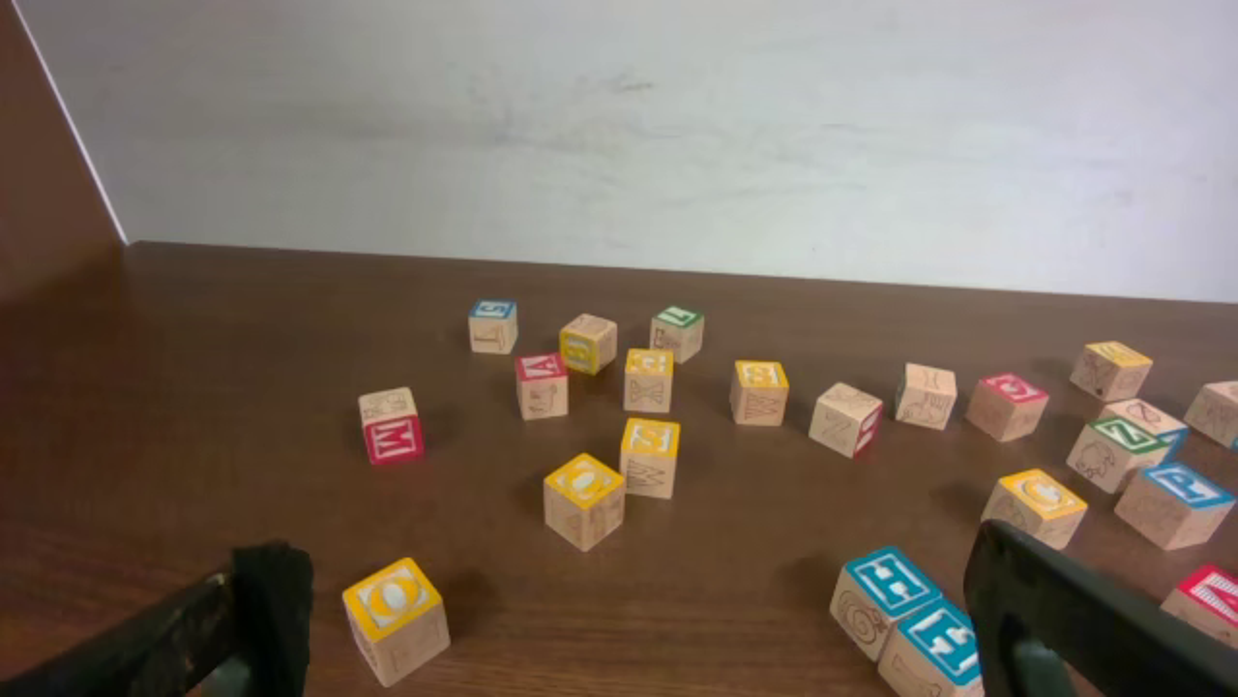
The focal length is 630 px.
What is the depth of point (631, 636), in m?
0.276
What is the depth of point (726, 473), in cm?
37.1
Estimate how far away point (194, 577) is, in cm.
29.4
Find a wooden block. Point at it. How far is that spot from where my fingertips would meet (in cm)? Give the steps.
Where the fingertips would meet: pixel (614, 572), depth ≈ 9.5 cm
Wooden block: pixel (583, 492), depth ≈ 30.9 cm
Ahead = object depth - fingertip depth = 30.9 - 9.5 = 21.4 cm
Right of the fingertips ≈ -1.8 cm
Down from the fingertips ≈ 3.6 cm
Distance = √(ahead² + right² + down²) = √(21.4² + (-1.8)² + 3.6²) = 21.8 cm
